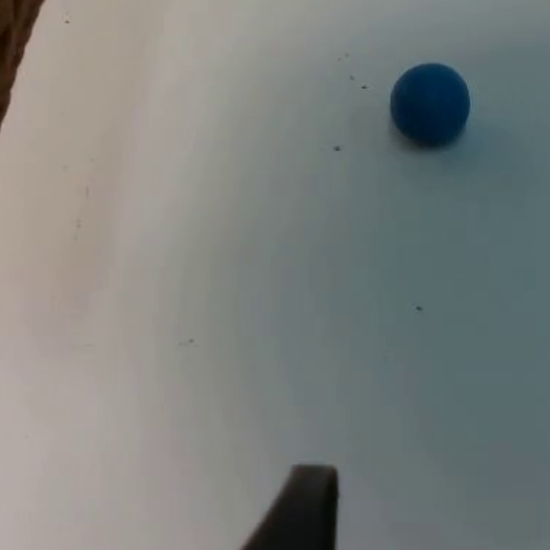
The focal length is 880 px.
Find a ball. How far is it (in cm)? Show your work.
Location: (430, 102)
Endpoints: (430, 63), (430, 148)
Size in pixels = 148 - 63 = 85 px
Actual size ≈ 4.5 cm
Distance = focal length × actual size / size in pixels = 880 × 4.5 / 85 = 46.6 cm
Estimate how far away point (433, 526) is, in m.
0.380
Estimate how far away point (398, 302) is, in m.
0.440
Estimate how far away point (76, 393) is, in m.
0.440
